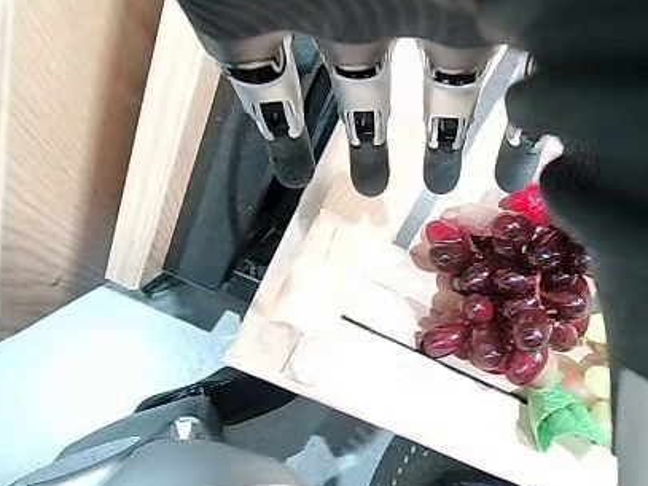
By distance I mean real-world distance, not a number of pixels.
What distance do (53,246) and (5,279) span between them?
2.3 centimetres

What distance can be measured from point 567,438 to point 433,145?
210mm

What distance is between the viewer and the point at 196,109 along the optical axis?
216 mm

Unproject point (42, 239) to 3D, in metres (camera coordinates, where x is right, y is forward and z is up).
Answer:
(-0.121, 0.243, 0.000)

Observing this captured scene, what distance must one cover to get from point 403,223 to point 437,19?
0.829 feet

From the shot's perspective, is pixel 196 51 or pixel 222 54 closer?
pixel 222 54

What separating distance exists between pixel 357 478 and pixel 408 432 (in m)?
0.507

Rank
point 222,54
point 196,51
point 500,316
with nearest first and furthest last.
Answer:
point 222,54 < point 196,51 < point 500,316

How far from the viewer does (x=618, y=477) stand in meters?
0.065

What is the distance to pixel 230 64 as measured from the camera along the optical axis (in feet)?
0.396

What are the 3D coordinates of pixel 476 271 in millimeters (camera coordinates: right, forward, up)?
(90, 285, -17)

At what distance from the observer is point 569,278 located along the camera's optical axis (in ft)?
0.868

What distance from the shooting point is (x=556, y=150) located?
0.096 metres

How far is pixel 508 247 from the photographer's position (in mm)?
276

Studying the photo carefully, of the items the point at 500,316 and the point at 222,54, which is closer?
the point at 222,54

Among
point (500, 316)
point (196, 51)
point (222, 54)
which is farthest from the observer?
point (500, 316)

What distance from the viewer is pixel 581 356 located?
29.3 centimetres

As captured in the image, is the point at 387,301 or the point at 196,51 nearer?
the point at 196,51

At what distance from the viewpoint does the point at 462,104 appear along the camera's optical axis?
0.150m

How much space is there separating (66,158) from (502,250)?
8.42 inches

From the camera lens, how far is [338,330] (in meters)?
0.270

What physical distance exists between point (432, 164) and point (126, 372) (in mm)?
609

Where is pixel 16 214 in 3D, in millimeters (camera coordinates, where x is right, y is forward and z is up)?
(-119, 224, 10)
